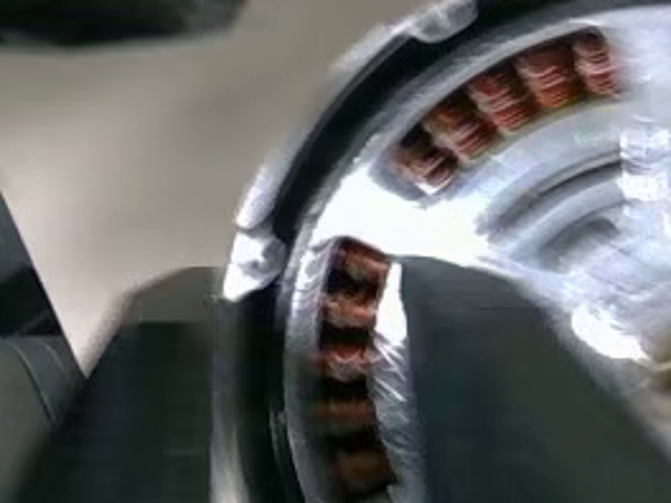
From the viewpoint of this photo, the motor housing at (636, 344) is 0.096 m away.
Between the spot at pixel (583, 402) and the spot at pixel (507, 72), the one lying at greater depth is the spot at pixel (507, 72).
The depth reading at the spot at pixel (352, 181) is 0.100 m.
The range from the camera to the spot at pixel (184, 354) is 0.080 m.
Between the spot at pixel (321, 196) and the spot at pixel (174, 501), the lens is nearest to the spot at pixel (174, 501).
